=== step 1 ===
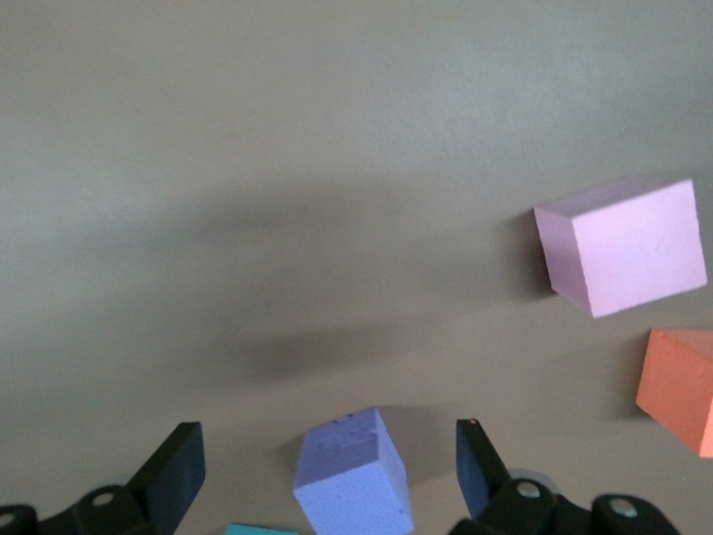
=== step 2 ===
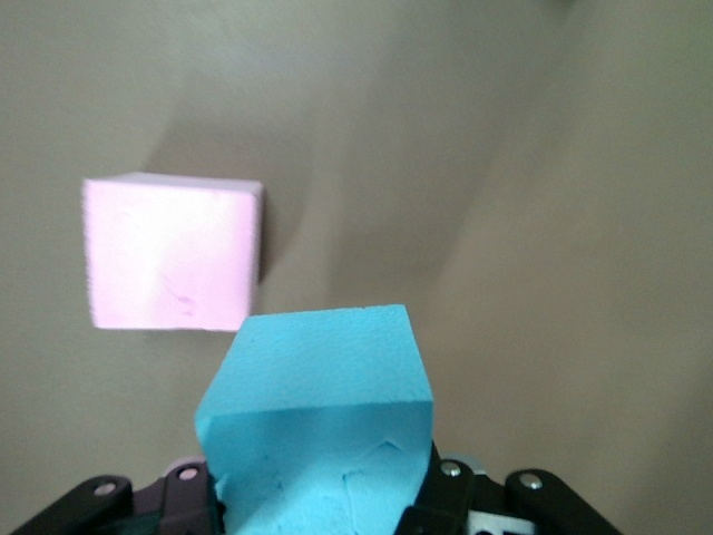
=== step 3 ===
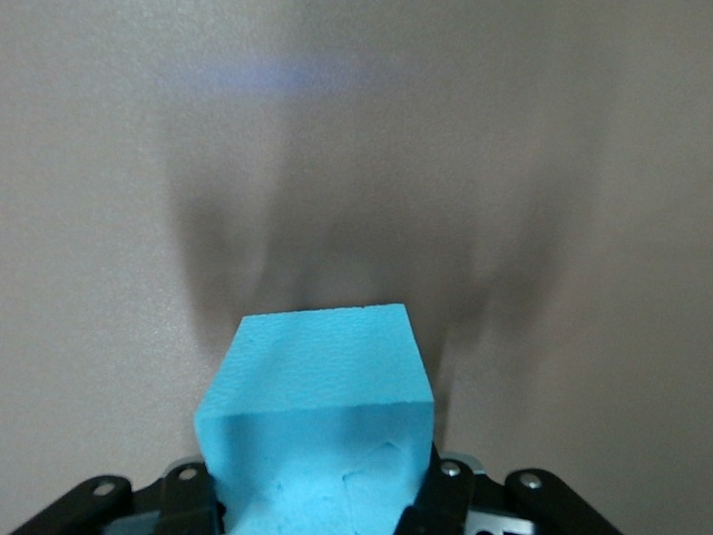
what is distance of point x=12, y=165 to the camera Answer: approx. 12.7 centimeters
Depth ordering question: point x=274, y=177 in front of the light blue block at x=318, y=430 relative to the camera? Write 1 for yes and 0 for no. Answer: 0
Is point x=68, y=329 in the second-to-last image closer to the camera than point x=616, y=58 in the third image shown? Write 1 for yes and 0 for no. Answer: 0
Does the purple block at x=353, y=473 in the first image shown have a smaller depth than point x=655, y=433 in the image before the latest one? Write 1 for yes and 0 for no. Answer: 1
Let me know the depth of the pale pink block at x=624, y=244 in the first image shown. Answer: approx. 23.0 centimeters
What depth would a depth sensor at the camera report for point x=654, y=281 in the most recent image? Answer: approx. 17.3 centimeters
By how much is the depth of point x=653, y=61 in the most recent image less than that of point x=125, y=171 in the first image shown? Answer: 13.8 centimeters
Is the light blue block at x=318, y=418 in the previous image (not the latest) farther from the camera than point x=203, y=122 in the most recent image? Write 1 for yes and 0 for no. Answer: 0
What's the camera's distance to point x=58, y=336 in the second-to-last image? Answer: approx. 23.1 centimeters
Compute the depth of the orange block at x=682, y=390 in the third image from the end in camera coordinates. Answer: approx. 27.0 centimeters
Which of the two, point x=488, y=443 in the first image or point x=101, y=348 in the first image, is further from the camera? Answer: point x=101, y=348 in the first image
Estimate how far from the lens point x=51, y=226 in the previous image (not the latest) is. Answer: approx. 21.7 centimeters
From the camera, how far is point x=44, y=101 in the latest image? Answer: approx. 12.3 centimeters
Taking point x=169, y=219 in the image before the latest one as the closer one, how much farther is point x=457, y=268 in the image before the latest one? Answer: approx. 9.3 centimeters
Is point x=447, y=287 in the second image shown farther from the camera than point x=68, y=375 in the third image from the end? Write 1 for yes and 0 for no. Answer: 0
